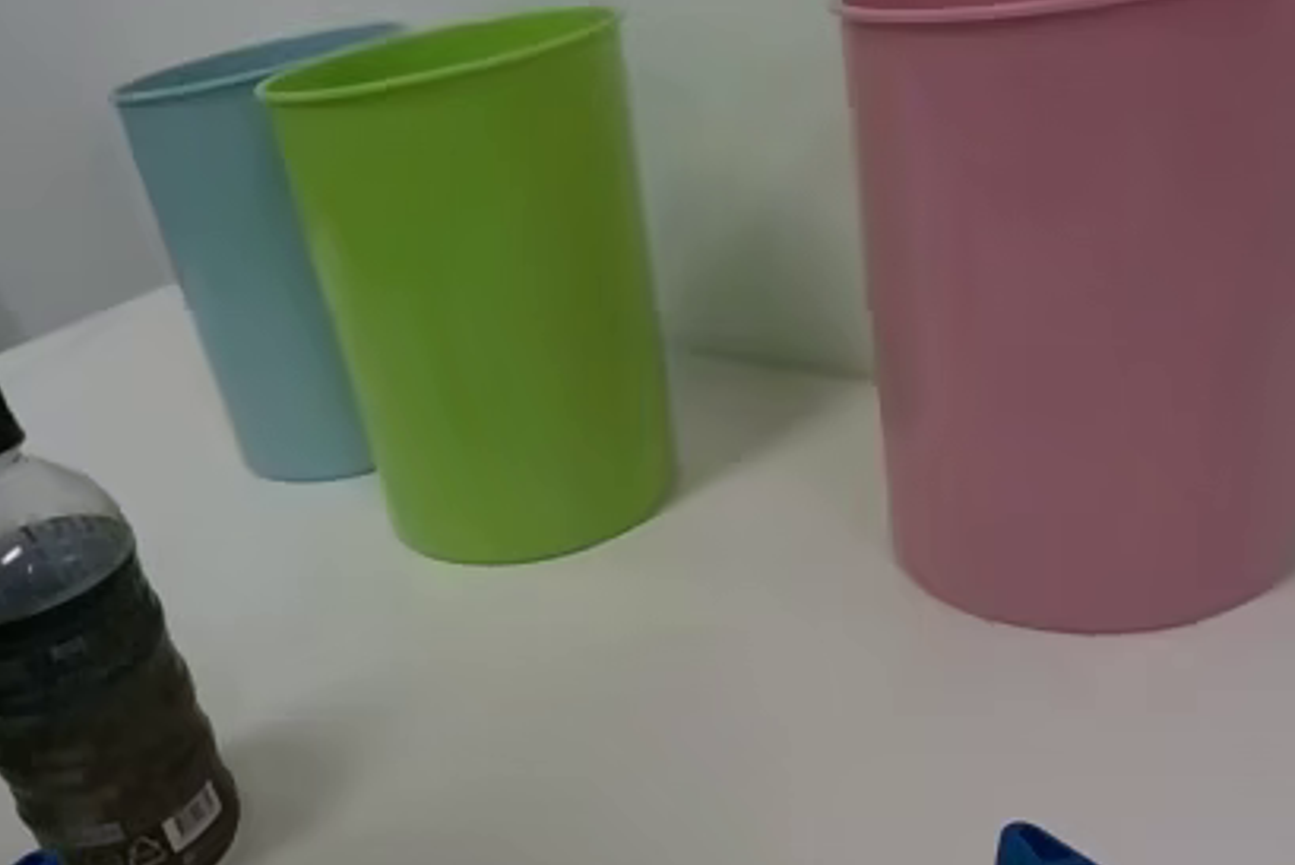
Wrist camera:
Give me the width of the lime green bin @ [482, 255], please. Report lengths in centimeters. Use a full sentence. The true width of the lime green bin @ [482, 255] is 14.1cm.
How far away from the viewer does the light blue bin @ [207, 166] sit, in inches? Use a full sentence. Looking through the camera, the light blue bin @ [207, 166] is about 24.7in away.
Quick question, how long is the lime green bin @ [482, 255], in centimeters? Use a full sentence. Lengthwise, the lime green bin @ [482, 255] comes in at around 26.7cm.
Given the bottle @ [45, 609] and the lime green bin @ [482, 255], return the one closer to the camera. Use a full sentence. Of the bottle @ [45, 609] and the lime green bin @ [482, 255], nearest the camera position is the bottle.
